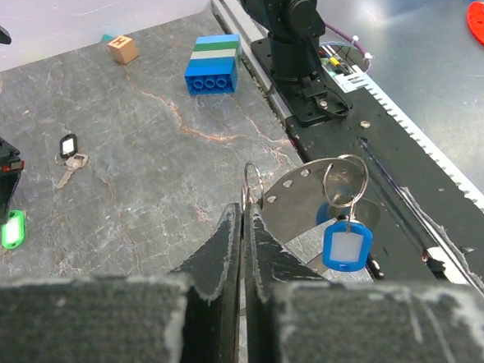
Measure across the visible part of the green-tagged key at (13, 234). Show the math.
Physical size ≈ 4.1 cm
Opposite edges: (13, 210), (13, 248)
Apparent size = 248 - 210 = 38 px
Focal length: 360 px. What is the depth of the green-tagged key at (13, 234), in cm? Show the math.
Depth = focal length · physical size / apparent size = 360 · 4.1 / 38 = 38.8 cm
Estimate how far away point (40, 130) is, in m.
0.486
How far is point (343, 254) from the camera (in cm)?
17.5
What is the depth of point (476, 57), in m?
0.459
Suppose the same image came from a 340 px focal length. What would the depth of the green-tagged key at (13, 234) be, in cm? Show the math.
Depth = focal length · physical size / apparent size = 340 · 4.1 / 38 = 36.7 cm
